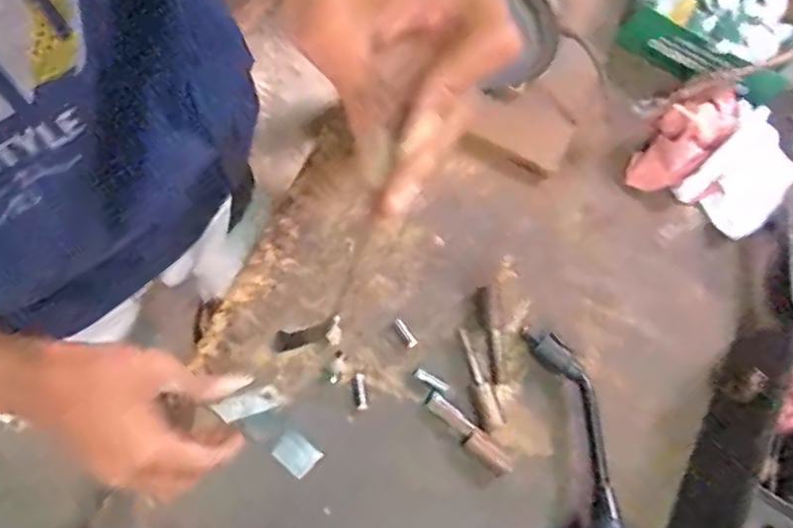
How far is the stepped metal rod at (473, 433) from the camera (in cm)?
49.1
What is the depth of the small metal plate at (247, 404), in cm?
48.1
